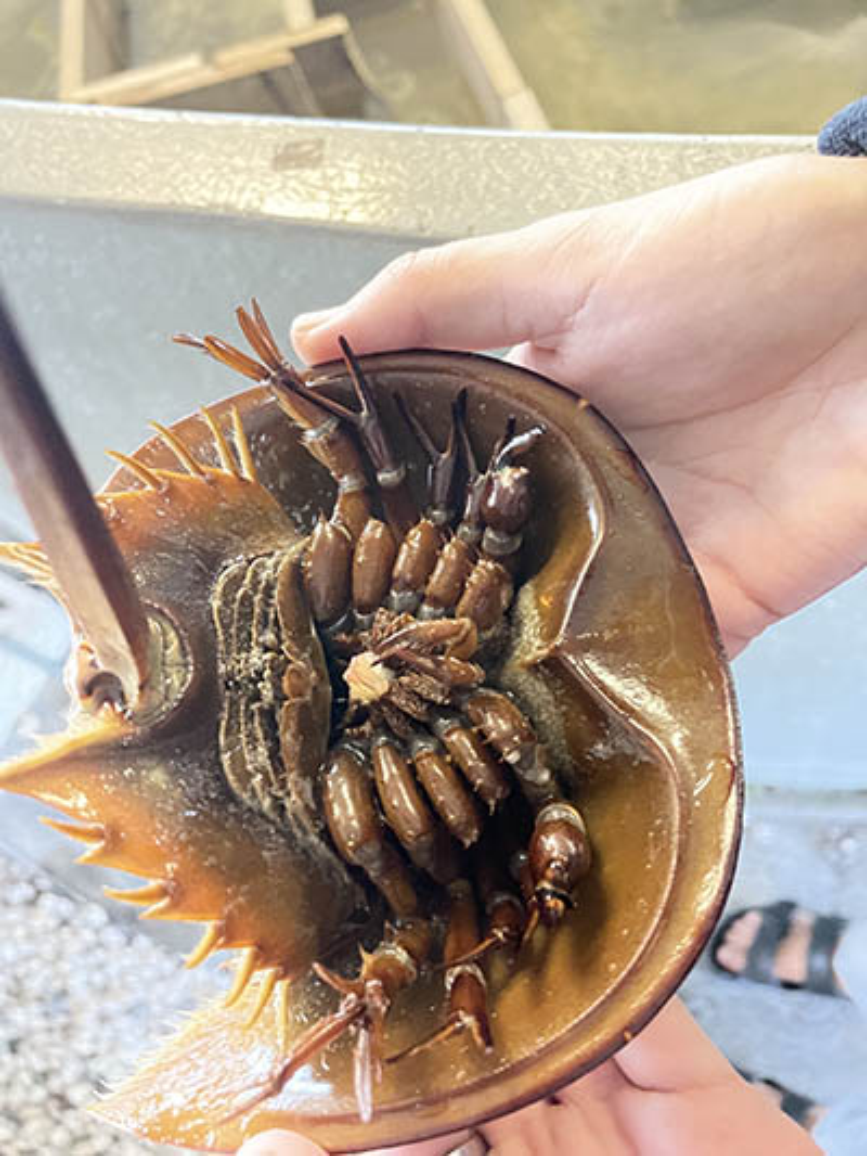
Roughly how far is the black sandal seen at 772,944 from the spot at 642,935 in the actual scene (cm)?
about 59.1 cm
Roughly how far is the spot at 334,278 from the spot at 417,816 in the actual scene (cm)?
about 54.9 cm
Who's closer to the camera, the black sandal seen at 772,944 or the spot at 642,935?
the spot at 642,935
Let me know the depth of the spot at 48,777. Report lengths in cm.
about 61.8 cm
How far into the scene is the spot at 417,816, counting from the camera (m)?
about 0.654 m
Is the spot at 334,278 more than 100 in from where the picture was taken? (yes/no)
no
